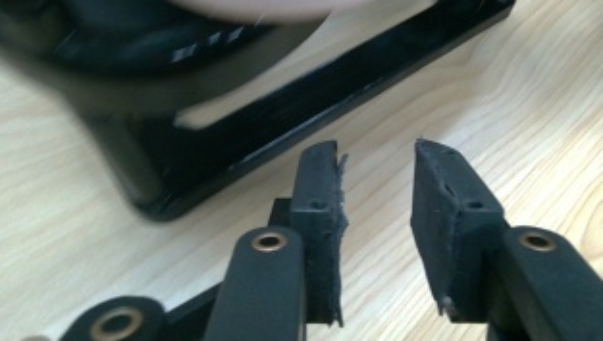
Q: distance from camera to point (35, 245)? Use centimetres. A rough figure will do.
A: ~19 centimetres
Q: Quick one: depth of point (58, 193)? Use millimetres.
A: ~203 millimetres
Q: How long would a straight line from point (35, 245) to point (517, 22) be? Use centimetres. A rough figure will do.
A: ~30 centimetres
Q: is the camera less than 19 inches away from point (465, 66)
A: yep
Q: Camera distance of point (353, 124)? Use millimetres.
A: ~226 millimetres
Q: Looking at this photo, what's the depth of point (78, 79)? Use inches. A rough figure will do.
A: ~4 inches
